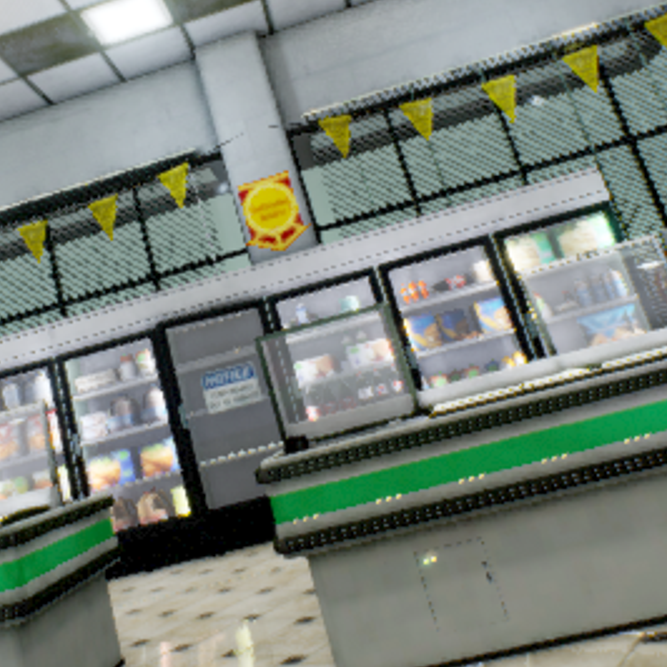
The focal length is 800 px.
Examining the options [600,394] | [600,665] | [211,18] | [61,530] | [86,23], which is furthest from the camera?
[211,18]

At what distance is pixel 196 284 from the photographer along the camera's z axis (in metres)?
7.28

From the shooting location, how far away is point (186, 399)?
25.3ft

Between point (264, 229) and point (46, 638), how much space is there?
540 cm

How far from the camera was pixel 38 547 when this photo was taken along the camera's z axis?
130 inches

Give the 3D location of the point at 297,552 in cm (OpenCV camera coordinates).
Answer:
(-16, 75, 305)

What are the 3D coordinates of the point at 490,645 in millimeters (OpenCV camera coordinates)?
(492, 1025, 3086)

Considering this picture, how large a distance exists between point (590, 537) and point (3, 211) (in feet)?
24.4

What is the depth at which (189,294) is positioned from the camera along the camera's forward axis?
7.27 m

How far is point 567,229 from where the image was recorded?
7358 mm

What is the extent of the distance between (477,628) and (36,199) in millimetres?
6990

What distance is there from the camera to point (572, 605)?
309cm

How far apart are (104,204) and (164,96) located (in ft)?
4.76

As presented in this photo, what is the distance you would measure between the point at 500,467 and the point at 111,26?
6185 mm

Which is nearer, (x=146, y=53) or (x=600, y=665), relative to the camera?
(x=600, y=665)

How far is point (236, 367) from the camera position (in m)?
7.14

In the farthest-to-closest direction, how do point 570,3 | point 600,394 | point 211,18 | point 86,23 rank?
point 570,3 > point 211,18 > point 86,23 > point 600,394

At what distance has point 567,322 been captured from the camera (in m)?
7.84

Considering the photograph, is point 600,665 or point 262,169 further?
point 262,169

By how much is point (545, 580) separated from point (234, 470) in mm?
5047

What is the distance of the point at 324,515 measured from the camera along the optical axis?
305cm

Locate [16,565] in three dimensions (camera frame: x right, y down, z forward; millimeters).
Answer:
(-1229, 873, 3094)

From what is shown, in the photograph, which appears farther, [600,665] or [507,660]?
[507,660]
